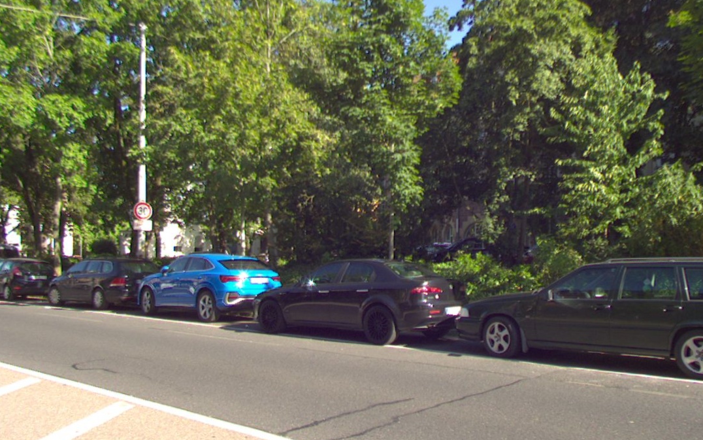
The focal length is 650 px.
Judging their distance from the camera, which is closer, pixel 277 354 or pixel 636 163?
pixel 277 354

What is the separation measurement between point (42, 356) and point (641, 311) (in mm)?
9040

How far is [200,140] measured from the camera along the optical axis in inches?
660

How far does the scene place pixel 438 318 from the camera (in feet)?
34.4

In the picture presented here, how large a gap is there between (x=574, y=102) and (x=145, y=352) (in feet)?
38.1

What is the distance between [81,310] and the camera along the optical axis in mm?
18743

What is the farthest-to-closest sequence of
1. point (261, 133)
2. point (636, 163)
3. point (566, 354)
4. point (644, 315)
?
point (261, 133), point (636, 163), point (566, 354), point (644, 315)

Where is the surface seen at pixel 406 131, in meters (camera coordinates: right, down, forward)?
(1.17, -1.83, 13.86)

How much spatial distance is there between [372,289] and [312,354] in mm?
1474

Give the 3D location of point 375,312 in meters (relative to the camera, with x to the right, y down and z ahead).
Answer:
(0.40, 1.50, 10.87)

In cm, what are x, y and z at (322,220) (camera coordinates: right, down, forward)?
(-115, 1, 2629)

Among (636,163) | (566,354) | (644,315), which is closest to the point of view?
(644,315)

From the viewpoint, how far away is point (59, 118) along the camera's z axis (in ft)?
74.1

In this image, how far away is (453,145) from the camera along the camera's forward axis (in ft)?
72.3

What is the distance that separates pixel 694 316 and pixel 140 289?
13.1m

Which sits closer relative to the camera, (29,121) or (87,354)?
(87,354)

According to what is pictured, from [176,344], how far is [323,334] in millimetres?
3083

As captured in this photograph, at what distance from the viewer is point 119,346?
1185 cm

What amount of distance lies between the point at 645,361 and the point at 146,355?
757 centimetres

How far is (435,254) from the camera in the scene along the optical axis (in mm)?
22123

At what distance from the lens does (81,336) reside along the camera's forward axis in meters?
13.8

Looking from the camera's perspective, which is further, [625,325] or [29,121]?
[29,121]

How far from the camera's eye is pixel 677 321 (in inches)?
305
